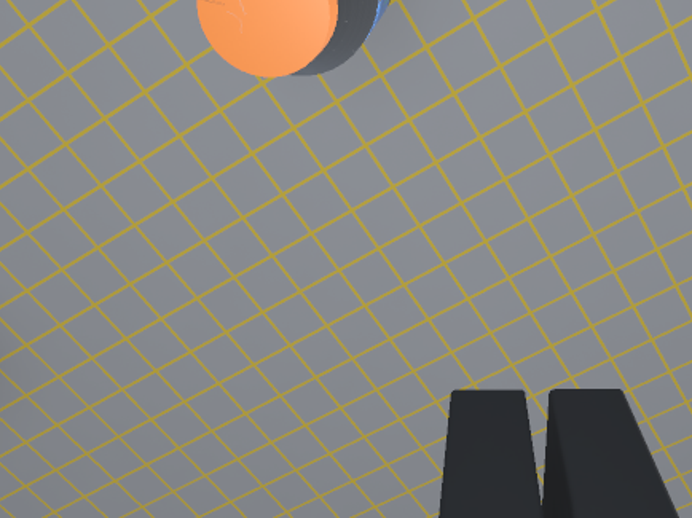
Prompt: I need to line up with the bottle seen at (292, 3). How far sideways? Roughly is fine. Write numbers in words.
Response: Five centimetres to the left

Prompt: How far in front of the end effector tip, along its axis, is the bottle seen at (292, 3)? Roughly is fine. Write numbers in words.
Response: Nine centimetres

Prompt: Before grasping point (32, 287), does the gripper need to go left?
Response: Yes

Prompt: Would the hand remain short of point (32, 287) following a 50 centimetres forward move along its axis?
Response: No

